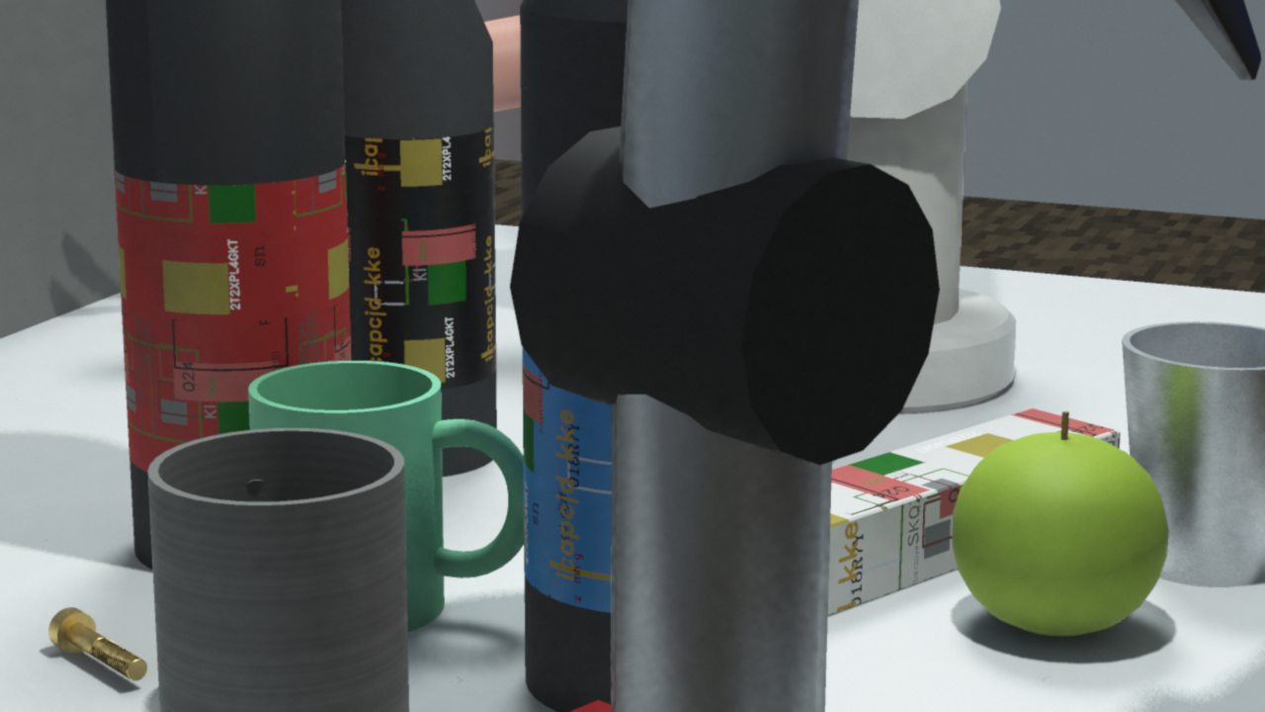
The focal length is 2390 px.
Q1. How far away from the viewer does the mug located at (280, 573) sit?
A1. Around 69.6 centimeters

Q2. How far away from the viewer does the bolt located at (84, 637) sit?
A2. Around 83.7 centimeters

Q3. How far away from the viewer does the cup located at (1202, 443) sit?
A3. Around 89.8 centimeters

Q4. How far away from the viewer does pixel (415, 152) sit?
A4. Around 100.6 centimeters

